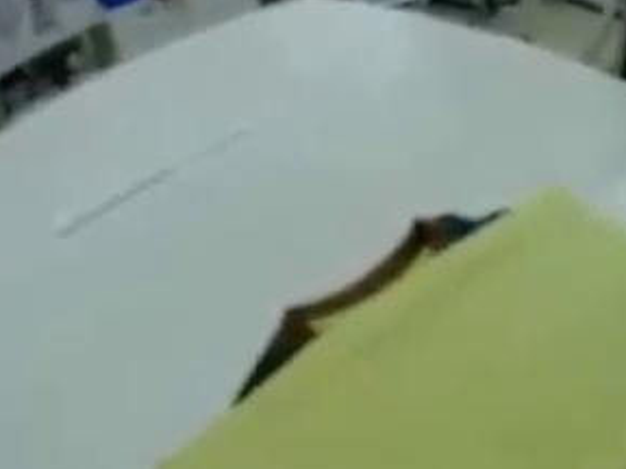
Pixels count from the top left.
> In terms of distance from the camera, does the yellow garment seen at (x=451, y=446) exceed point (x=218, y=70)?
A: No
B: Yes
A
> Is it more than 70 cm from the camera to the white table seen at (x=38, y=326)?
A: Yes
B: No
B
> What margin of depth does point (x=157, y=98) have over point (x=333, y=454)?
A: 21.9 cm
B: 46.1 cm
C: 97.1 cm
B
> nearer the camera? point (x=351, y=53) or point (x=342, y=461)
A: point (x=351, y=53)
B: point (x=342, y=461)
B
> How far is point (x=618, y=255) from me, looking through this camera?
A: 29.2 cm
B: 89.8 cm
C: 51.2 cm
A
